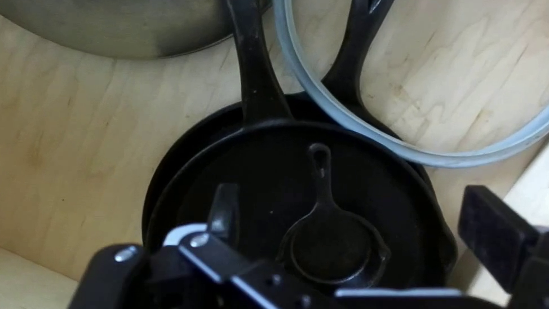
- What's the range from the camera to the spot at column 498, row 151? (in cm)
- ~34.5 cm
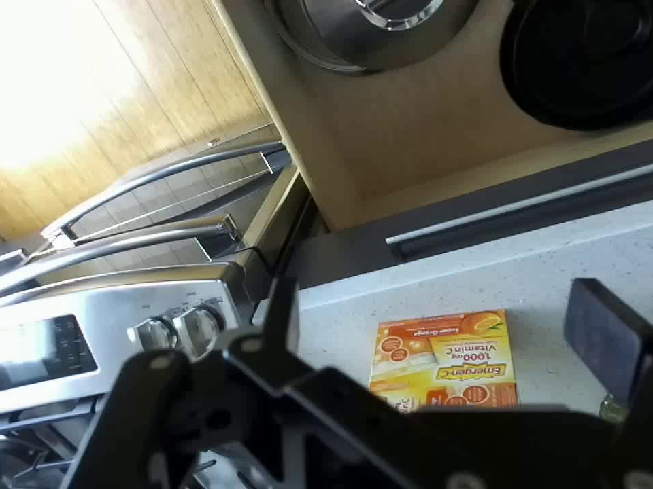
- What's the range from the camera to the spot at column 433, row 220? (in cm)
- ~62.8 cm
